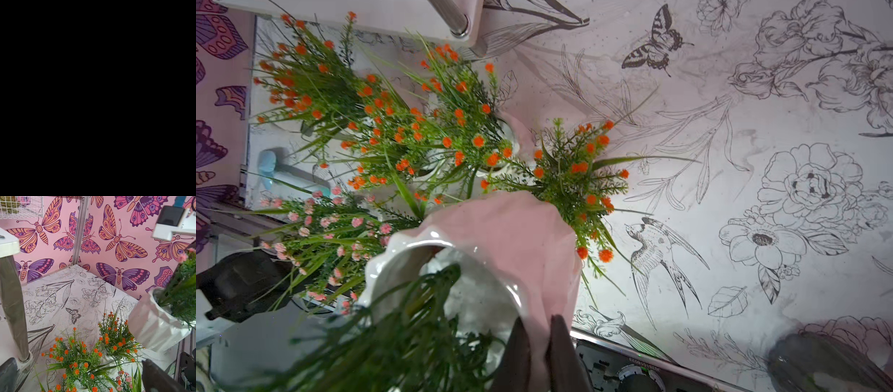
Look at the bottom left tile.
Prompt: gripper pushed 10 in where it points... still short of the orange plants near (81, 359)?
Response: nope

